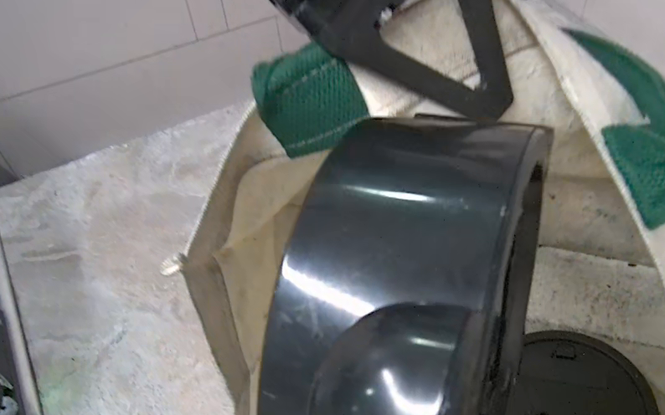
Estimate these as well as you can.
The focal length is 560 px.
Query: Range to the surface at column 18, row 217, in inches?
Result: 23.0 in
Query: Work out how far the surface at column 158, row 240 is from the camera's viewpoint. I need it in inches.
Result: 21.6 in
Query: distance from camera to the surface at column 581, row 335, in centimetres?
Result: 33.5 cm
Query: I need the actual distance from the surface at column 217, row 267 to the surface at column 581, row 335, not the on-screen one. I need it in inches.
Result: 9.1 in
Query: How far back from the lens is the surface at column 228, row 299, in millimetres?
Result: 250 mm
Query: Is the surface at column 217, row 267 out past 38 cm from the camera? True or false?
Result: False
